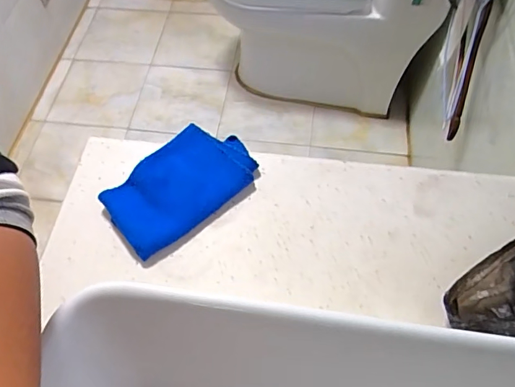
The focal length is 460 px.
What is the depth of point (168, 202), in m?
0.455
